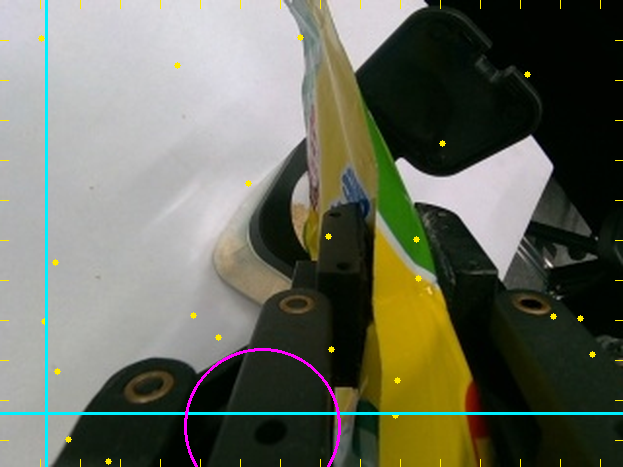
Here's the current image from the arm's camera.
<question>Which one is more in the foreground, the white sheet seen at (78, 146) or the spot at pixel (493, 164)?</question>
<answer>It looks like the white sheet seen at (78, 146) is nearer.</answer>
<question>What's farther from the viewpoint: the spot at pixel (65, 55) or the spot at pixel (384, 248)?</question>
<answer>The spot at pixel (65, 55), by depth.</answer>
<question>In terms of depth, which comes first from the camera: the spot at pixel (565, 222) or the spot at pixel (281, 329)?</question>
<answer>Looks like the spot at pixel (281, 329).</answer>
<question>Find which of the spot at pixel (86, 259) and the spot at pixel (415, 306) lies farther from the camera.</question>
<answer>The spot at pixel (86, 259) is further away.</answer>
